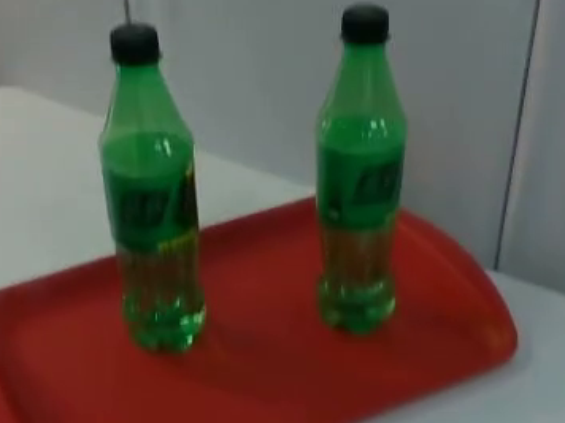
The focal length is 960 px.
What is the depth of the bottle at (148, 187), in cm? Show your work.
Physical span ≈ 5.8 cm
Opposite edges: (105, 191), (193, 184)
Span in the image = √((193 − 105)² + (191 − 184)²) = 88 px
Depth = focal length × physical span / span in the image = 960 × 5.8 / 88 = 63.3 cm
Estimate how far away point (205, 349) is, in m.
0.705
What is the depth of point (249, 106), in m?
0.885
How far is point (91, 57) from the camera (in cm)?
98.1
